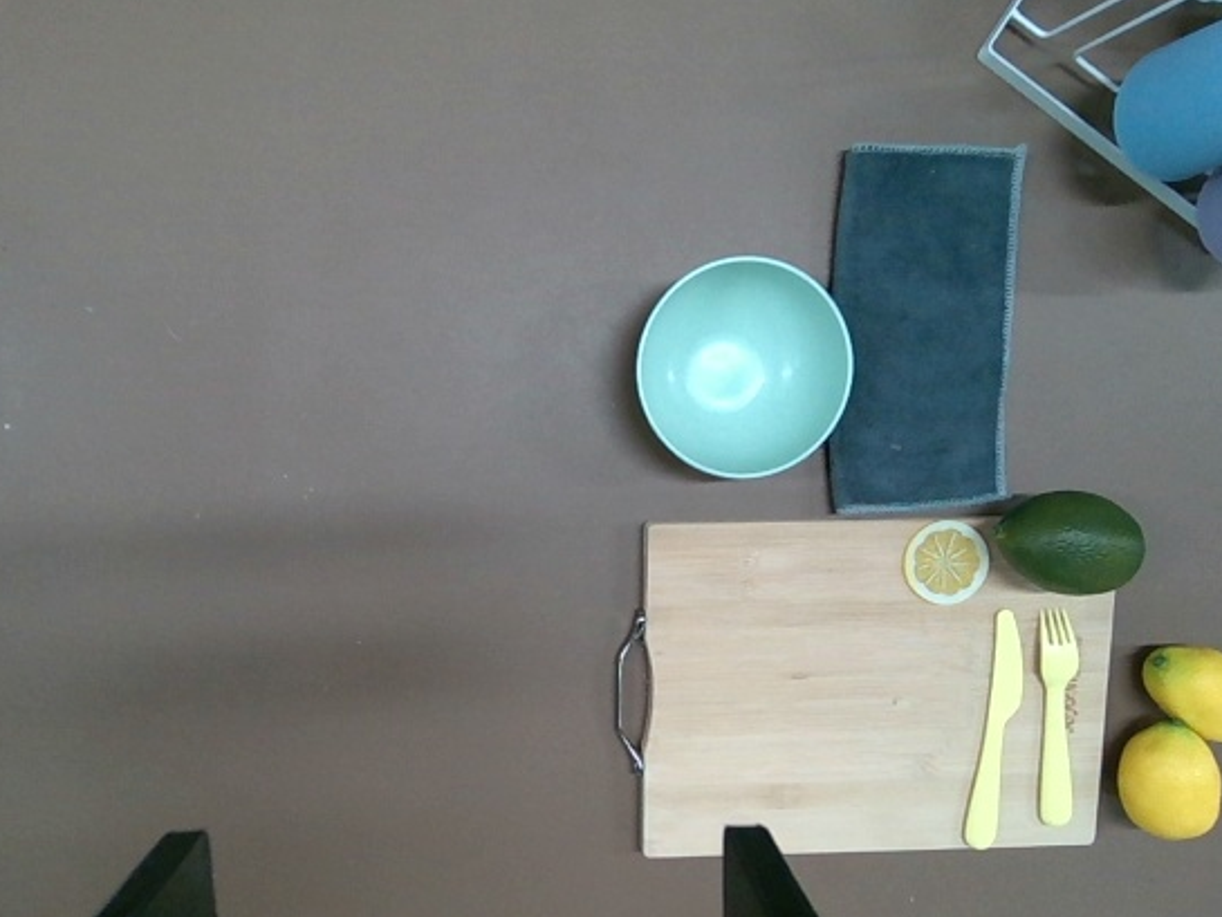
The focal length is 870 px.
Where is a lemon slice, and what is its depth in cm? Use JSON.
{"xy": [949, 557], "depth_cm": 58.3}
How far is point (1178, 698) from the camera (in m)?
0.582
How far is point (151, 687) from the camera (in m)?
0.589
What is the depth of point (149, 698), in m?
0.590
